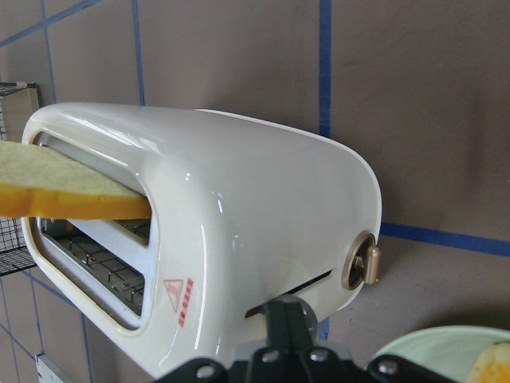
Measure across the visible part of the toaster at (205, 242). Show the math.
Physical span ≈ 24.8 cm
Edges: (25, 237), (377, 248)
Apparent span = √((377 − 25)² + (248 − 237)²) = 352 px
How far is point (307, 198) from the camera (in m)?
0.187
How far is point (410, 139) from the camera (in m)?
0.249
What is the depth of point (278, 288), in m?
0.168
